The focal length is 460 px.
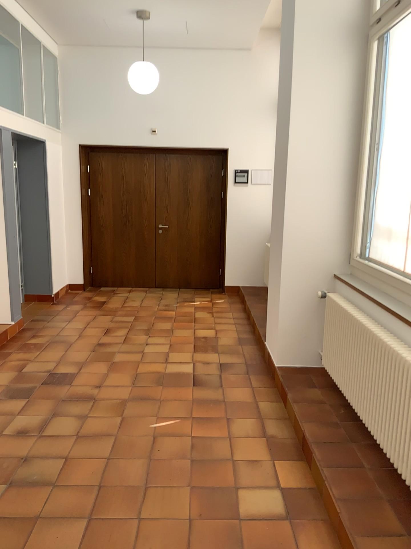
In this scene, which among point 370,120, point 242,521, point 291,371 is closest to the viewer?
point 242,521

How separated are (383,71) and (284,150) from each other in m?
0.93

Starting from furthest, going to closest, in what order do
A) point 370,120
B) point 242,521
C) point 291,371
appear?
point 291,371 → point 370,120 → point 242,521

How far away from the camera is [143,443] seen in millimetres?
2898

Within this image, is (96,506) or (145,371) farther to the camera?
(145,371)

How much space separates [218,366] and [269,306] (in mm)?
772

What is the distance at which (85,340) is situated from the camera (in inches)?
186

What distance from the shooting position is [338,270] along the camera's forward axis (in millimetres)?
3787

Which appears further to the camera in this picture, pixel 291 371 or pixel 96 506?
pixel 291 371

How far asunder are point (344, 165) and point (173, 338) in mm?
2482

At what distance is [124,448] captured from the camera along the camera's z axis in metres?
2.84

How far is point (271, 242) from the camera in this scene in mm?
3947

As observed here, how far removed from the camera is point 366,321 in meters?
2.70

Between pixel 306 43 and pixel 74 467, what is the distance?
340cm

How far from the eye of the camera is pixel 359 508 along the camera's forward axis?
2.18m

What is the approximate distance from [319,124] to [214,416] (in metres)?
2.38

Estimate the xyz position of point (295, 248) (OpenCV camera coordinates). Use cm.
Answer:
(76, -16, 379)

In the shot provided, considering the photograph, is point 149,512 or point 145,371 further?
point 145,371

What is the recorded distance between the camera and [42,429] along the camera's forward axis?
9.97 feet

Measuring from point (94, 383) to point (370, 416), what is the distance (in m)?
2.16

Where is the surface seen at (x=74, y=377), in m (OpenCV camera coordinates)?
(-1.09, 0.92, 3.84)

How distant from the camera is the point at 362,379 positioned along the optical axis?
2.79 metres

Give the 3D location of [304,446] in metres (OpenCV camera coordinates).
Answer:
(0.62, 1.11, 2.84)
